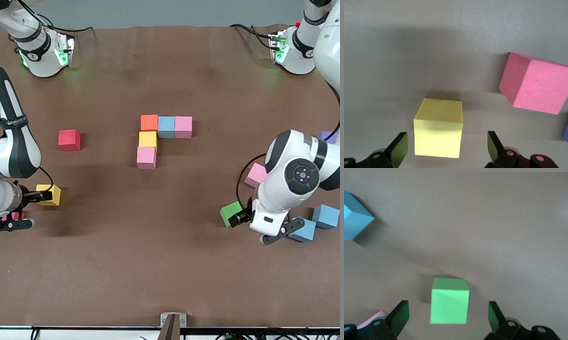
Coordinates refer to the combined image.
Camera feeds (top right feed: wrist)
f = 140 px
How far should the jaws open to grab the yellow block at <438, 127>? A rough figure will do. 61 mm
Quick check: how far is the yellow block at <438, 127> from the pink block at <534, 83>? A rough figure will do. 126 mm
